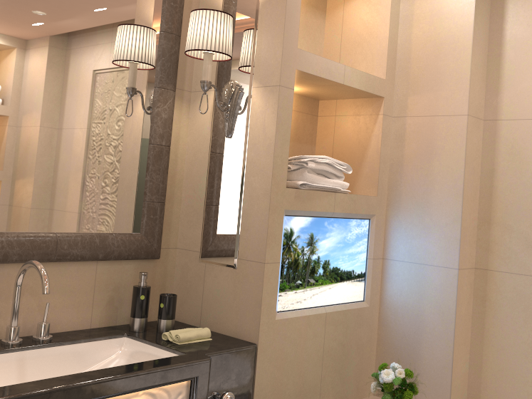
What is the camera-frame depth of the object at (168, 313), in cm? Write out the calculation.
Edge pixels: (166, 293), (163, 332)
Actual size across the line of sight ~ 14.5 cm
Apparent size = sqrt((166 - 163)**2 + (332 - 293)**2) = 39 px
Focal length ~ 630 px
Distance = focal length * actual size / apparent size = 630 * 14.5 / 39 = 234.2 cm
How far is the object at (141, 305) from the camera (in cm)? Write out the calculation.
Edge pixels: (143, 272), (137, 332)
Actual size across the line of sight ~ 22.1 cm
Apparent size = sqrt((143 - 137)**2 + (332 - 272)**2) = 60 px
Distance = focal length * actual size / apparent size = 630 * 22.1 / 60 = 232.1 cm
